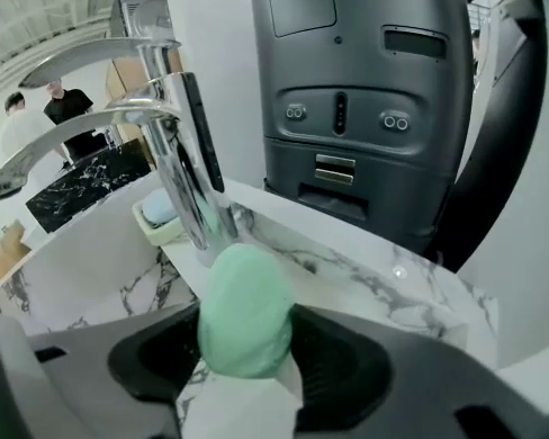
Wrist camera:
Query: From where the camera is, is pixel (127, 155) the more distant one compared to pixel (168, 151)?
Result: Yes
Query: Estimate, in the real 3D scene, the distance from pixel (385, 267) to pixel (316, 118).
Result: About 0.380 m
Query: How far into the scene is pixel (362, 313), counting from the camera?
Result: About 0.103 m
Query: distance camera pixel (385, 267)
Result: About 0.099 m
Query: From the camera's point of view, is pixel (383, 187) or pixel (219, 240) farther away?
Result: Pixel (383, 187)
